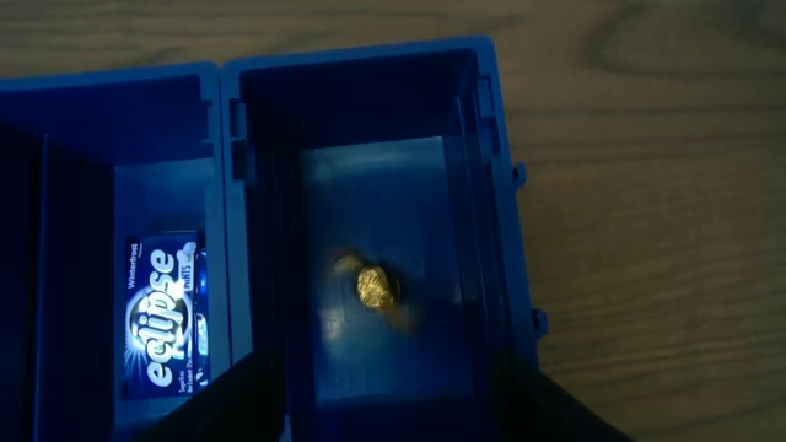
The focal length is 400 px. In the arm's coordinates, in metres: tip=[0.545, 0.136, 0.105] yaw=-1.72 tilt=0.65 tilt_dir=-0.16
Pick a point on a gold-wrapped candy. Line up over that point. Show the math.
Gold-wrapped candy: at (376, 286)
Going straight down, the gripper lands at: (391, 316)
Gap right in the picture ≈ -0.007 m
Gap up in the picture ≈ 0.015 m
Picture right, in the arm's axes = (cos(yaw), sin(yaw)) = (cos(-1.72), sin(-1.72)) = (-0.149, -0.989)
Picture up, in the arm's axes = (-sin(yaw), cos(yaw)) = (0.989, -0.149)
Move = gap right · picture right + gap up · picture up = -0.007 · (-0.149, -0.989) + 0.015 · (0.989, -0.149) = (0.016, 0.005) m
Target = tip + move = (0.545, 0.136) + (0.016, 0.005) = (0.561, 0.141) m
Distance to move = √(0.016² + 0.005²) = 0.017 m
Lined up before the move (within 0.02 m)? 0.017 < 0.02, so yes
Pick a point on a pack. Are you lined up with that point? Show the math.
Pack: at (161, 316)
Going straight down, the gripper lands at: (391, 316)
Gap right in the picture ≈ -0.105 m
Gap up in the picture ≈ -0.001 m
Picture right, in the arm's axes = (cos(yaw), sin(yaw)) = (cos(-1.72), sin(-1.72)) = (-0.149, -0.989)
Picture up, in the arm's axes = (-sin(yaw), cos(yaw)) = (0.989, -0.149)
Move = gap right · picture right + gap up · picture up = -0.105 · (-0.149, -0.989) + (-0.001) · (0.989, -0.149) = (0.015, 0.104) m
Target = tip + move = (0.545, 0.136) + (0.015, 0.104) = (0.560, 0.240) m
Distance to move = √(0.015² + 0.104²) = 0.105 m
Lined up (within 0.02 m)? 0.105 ≥ 0.02, so no
